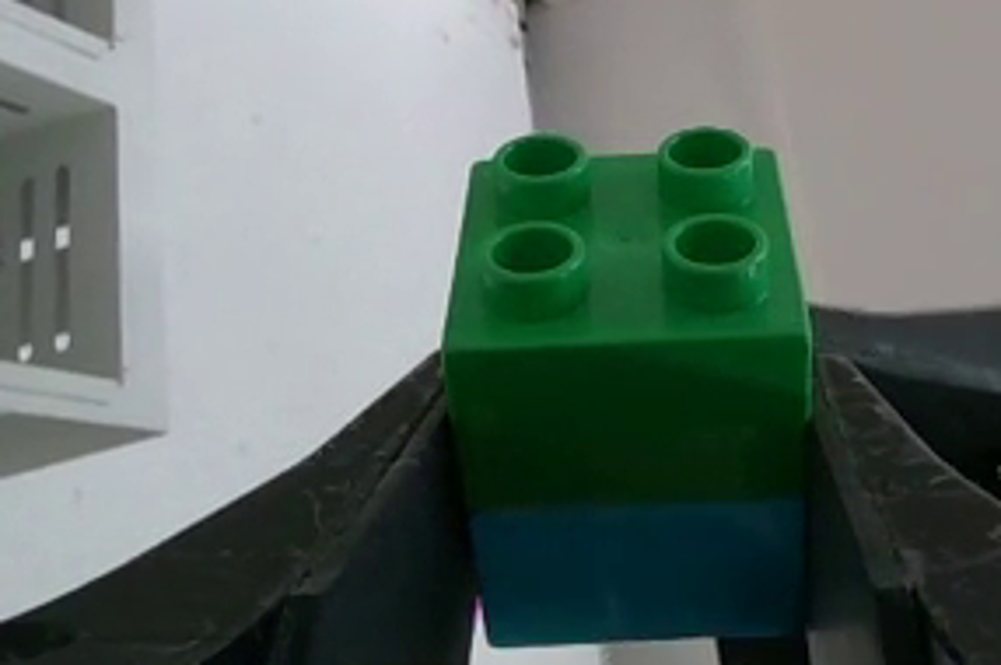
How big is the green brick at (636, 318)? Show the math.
Physical size ~ 3.1 cm
Edge pixels: (448, 323), (805, 315)
Apparent size = sqrt((805 - 448)**2 + (323 - 315)**2) = 357 px
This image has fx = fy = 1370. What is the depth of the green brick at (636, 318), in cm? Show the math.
Depth = focal length * physical size / apparent size = 1370 * 3.1 / 357 = 11.9 cm
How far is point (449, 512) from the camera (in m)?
0.122
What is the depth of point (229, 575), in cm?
8.6
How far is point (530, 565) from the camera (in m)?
0.130
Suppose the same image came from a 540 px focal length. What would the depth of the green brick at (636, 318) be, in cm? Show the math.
Depth = focal length * physical size / apparent size = 540 * 3.1 / 357 = 4.7 cm
